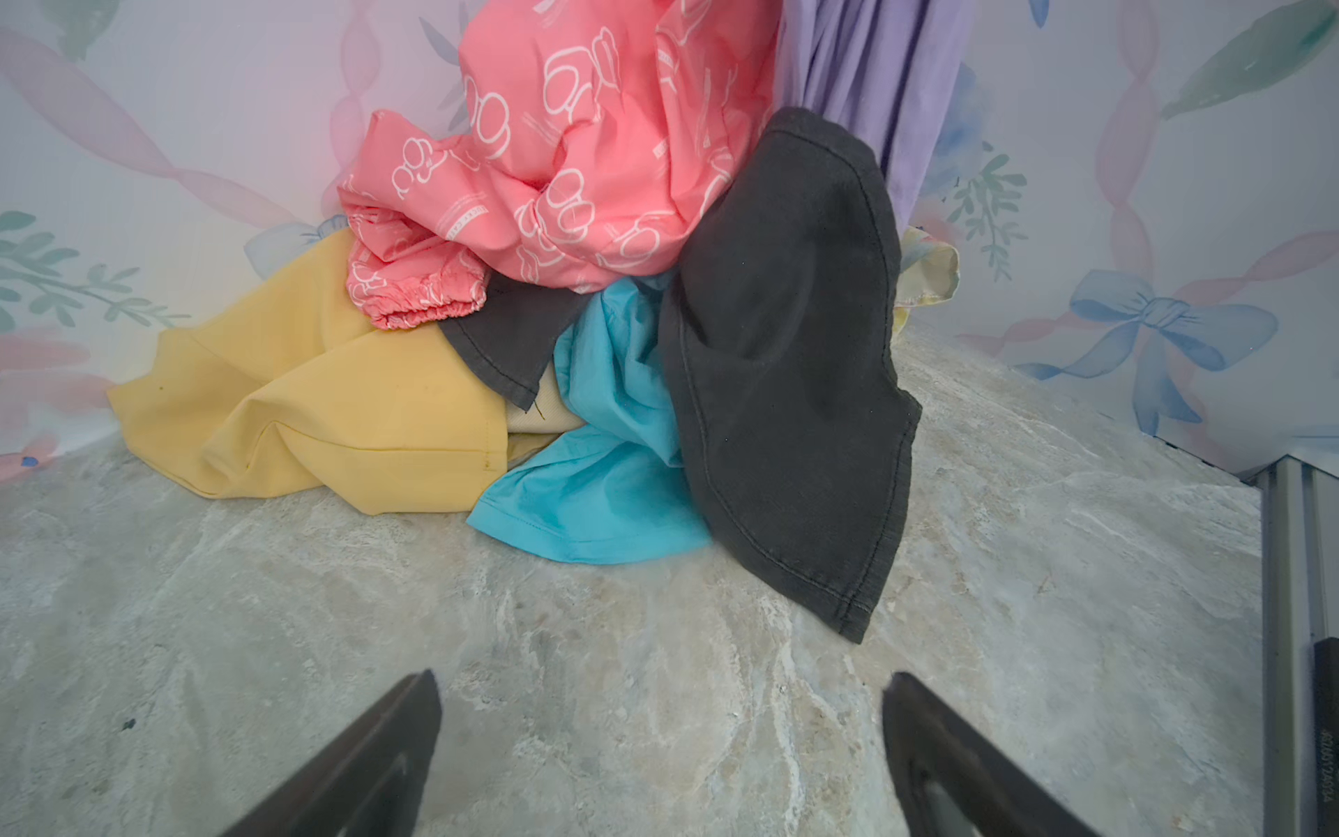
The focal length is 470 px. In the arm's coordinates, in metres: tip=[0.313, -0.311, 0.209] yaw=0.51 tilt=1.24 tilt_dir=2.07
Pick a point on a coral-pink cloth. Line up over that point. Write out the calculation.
Coral-pink cloth: at (616, 94)
Going straight down, the gripper lands at: (636, 829)
Error right in the picture ≈ -0.022 m
Error up in the picture ≈ 0.272 m
Picture right, in the arm's axes = (cos(yaw), sin(yaw)) = (cos(0.51), sin(0.51)) = (0.873, 0.488)
Picture up, in the arm's axes = (-sin(yaw), cos(yaw)) = (-0.488, 0.873)
Move = error right × picture right + error up × picture up = -0.022 × (0.873, 0.488) + 0.272 × (-0.488, 0.873) = (-0.152, 0.227) m
Goal = tip + move = (0.313, -0.311) + (-0.152, 0.227) = (0.161, -0.084) m
Length of the move = √((-0.152)² + 0.227²) = 0.273 m
Lined up already (within 0.02 m)? 0.273 ≥ 0.02, so no
